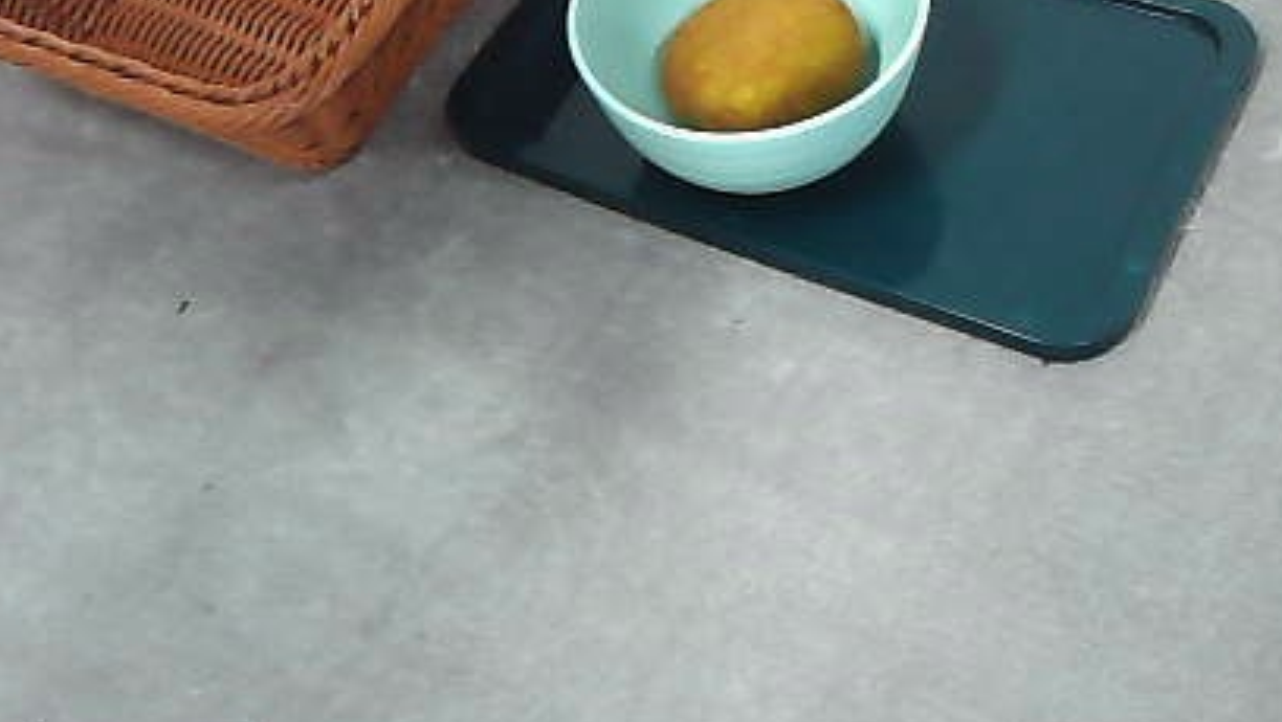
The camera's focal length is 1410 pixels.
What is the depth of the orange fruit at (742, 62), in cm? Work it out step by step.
Real span ≈ 6.9 cm
Edges: (665, 93), (855, 17)
Span in the image = √((855 - 665)² + (93 - 17)²) = 205 px
Depth = focal length · real span / span in the image = 1410 · 6.9 / 205 = 47.5 cm
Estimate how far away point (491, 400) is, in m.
0.470
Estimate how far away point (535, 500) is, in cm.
44.8
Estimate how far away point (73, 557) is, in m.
0.454
